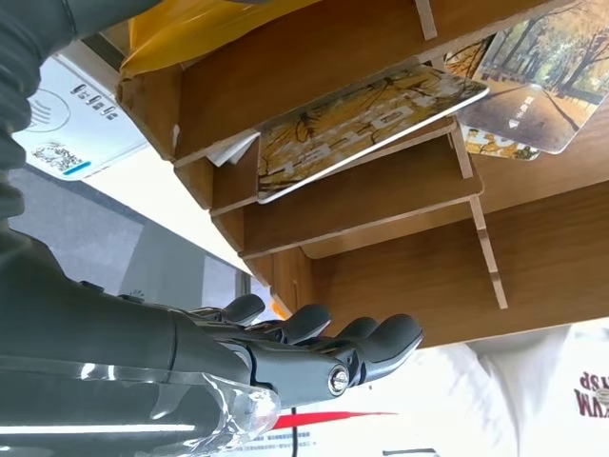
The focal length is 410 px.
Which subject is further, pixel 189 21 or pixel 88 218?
pixel 88 218

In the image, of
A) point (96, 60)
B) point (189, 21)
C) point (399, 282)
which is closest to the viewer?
point (189, 21)

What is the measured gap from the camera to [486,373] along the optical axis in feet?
1.927

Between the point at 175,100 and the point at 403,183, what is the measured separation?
0.322 feet

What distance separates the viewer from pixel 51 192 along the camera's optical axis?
5.357 feet

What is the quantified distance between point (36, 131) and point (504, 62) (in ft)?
0.727

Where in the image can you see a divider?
(461, 150)

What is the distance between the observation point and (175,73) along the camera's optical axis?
171mm

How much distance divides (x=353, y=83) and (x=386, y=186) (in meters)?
0.049

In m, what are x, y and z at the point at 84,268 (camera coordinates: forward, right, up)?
(2.251, -1.231, -0.221)

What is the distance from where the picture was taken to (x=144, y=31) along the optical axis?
146mm

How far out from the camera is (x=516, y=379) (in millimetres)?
584

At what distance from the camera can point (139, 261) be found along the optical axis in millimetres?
1350

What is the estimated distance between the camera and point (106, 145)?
0.722ft

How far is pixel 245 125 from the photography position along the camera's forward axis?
0.145 metres

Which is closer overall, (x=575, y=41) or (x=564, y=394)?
(x=575, y=41)

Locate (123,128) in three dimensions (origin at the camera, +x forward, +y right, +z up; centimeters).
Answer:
(21.0, -9.4, 5.2)

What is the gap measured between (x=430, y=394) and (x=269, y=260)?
1.517 feet
